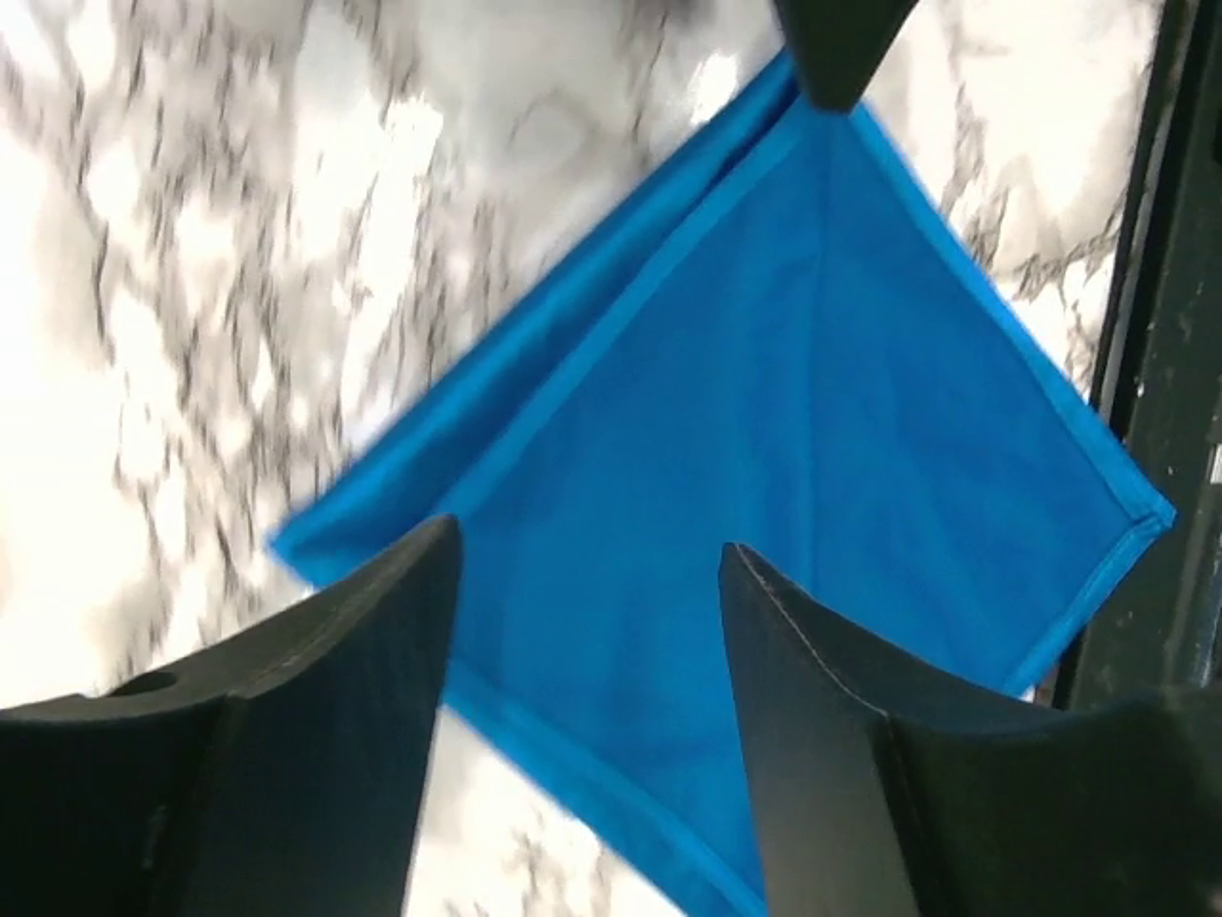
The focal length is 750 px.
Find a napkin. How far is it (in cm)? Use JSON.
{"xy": [821, 440], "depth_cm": 26.5}
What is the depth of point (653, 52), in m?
0.24
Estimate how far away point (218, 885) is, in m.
0.07
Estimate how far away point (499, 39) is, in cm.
23.2
